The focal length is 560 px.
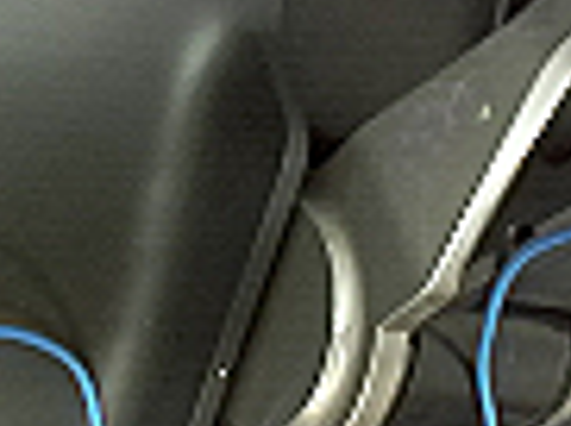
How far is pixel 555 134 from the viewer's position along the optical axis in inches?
7.31

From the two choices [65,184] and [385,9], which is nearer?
[65,184]

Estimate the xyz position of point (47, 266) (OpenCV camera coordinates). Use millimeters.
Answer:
(-90, 20, 215)

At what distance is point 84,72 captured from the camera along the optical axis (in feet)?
0.691

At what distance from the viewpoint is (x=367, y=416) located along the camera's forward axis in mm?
196

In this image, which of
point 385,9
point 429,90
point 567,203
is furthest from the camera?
point 385,9

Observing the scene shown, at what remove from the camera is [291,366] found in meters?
0.211

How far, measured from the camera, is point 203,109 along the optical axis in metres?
0.231

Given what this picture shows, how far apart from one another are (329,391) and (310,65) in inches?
6.80

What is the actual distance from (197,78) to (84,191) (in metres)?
0.063

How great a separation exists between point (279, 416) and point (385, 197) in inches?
3.63

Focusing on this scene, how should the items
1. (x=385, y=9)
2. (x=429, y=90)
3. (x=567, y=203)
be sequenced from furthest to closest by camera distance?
(x=385, y=9) > (x=429, y=90) > (x=567, y=203)

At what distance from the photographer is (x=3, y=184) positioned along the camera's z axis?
7.97 inches

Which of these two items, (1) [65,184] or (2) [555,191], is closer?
(2) [555,191]

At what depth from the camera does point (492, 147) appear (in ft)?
0.609

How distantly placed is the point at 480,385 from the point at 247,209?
118mm

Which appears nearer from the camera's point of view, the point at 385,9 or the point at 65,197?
the point at 65,197

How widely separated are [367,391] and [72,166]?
13.6 centimetres

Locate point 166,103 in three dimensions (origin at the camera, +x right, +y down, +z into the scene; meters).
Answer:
(-0.047, -0.043, 0.228)

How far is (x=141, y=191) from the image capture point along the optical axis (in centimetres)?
22.9

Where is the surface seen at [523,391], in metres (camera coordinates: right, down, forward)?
(0.110, 0.083, 0.252)

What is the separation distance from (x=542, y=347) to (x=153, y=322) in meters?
0.175

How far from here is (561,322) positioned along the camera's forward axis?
0.845 feet
